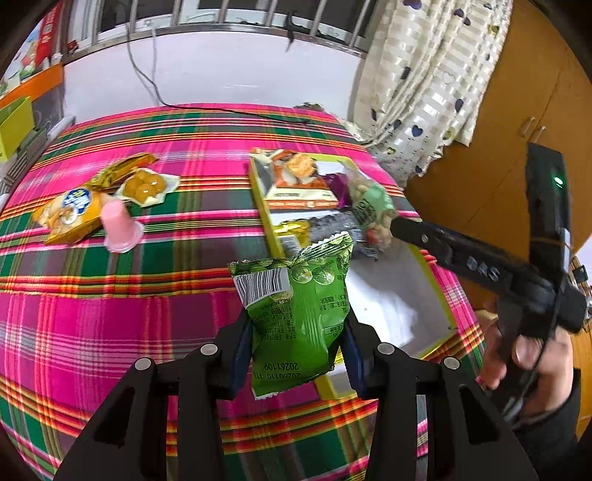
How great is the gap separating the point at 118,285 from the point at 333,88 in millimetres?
802

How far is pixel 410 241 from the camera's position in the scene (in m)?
0.164

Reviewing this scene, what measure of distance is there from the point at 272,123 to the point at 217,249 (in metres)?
0.336

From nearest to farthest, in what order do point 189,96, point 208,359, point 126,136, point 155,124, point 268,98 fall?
point 208,359, point 126,136, point 155,124, point 189,96, point 268,98

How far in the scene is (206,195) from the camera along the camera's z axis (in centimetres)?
25.2

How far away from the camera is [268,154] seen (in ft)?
0.812

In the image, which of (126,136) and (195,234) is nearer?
(195,234)

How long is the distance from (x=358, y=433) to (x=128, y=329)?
208 mm

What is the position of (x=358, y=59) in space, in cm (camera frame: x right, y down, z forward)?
(21.6, -63.7, 54.4)

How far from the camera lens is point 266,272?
10.5 cm

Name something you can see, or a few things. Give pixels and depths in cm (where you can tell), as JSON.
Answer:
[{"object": "bright green snack bag", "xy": [300, 307], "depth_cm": 9.2}, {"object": "yellow-rimmed white box", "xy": [266, 217], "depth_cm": 21.9}, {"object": "pink jelly cup", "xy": [120, 226], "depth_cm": 16.7}, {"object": "yellow bag", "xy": [70, 215]}, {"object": "orange-and-white packet", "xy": [296, 178], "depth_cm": 22.8}, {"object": "gold packet", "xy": [293, 229], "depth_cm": 21.0}]

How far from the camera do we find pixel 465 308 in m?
0.241

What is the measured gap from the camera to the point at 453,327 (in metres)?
0.181

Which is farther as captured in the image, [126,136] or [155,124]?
[155,124]

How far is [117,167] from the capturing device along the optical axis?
19.5cm

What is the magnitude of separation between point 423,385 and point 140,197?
0.288m

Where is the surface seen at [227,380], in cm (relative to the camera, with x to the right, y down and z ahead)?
(-2.3, 4.5, 6.5)

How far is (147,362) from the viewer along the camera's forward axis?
0.064 meters
